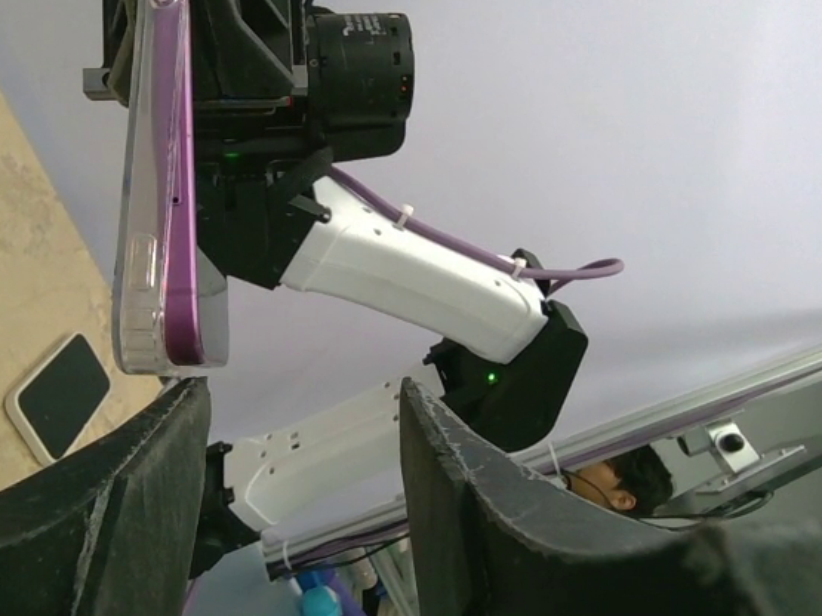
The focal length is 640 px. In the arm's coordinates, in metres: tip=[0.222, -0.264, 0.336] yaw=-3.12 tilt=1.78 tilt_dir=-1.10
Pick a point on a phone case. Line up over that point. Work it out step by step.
Phone case: pixel (139, 176)
Going straight down, the gripper lands: left of the picture
Offset right in the picture: about -0.059 m (as if seen from straight overhead; perspective puts the point's pixel right of the landing spot)
Offset up in the picture: about 0.005 m
Picture right, in the arm's axes = (cos(yaw), sin(yaw)) = (cos(-3.12), sin(-3.12)) = (-1.000, -0.022)
Picture up, in the arm's axes = (-sin(yaw), cos(yaw)) = (0.022, -1.000)
Move = offset right * picture right + offset up * picture up = -0.059 * (-1.000, -0.022) + 0.005 * (0.022, -1.000) = (0.059, -0.004) m
New position = tip + move = (0.222, -0.264) + (0.059, -0.004) = (0.281, -0.268) m
Length of the move = sqrt(0.059^2 + (-0.004)^2) = 0.059 m
Lined up already (within 0.02 m)? 0.059 >= 0.02, so no
